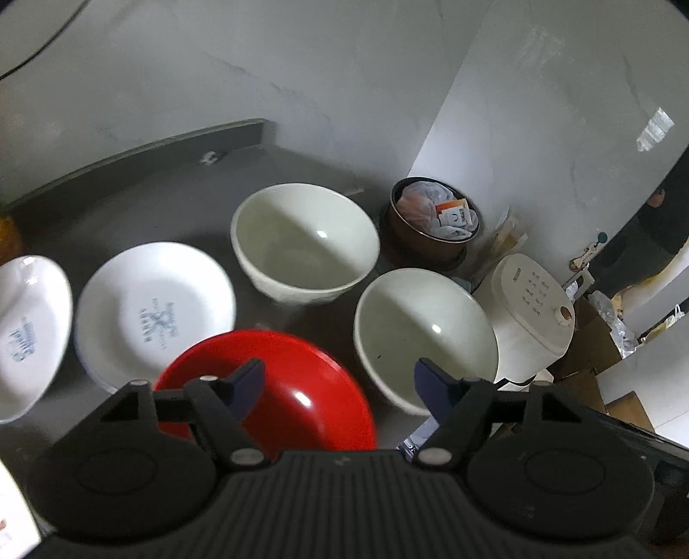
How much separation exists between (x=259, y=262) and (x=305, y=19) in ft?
1.292

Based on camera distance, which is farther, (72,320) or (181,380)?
(72,320)

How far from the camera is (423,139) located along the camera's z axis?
87.2 centimetres

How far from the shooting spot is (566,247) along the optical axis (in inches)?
26.51

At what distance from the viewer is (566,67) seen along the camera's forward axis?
0.470 meters

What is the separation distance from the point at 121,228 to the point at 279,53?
356 millimetres

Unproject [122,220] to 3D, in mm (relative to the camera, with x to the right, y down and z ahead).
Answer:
(-302, -91, 363)

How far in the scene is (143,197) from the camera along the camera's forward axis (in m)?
0.395

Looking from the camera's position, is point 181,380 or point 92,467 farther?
point 181,380

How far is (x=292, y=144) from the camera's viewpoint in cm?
59.6

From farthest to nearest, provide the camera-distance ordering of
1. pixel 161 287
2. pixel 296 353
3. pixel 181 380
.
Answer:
1. pixel 161 287
2. pixel 296 353
3. pixel 181 380

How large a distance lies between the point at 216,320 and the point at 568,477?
31.5 centimetres

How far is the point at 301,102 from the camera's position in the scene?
1.716 ft

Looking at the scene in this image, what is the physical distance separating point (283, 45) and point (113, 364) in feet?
1.633

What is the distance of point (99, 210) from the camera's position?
36.1cm

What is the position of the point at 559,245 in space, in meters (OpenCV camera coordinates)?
(0.564, -0.106, 0.687)

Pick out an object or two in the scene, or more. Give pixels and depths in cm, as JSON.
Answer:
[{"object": "red bowl", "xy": [293, 387], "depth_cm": 26.6}]

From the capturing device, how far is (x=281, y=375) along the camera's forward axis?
26.3 centimetres
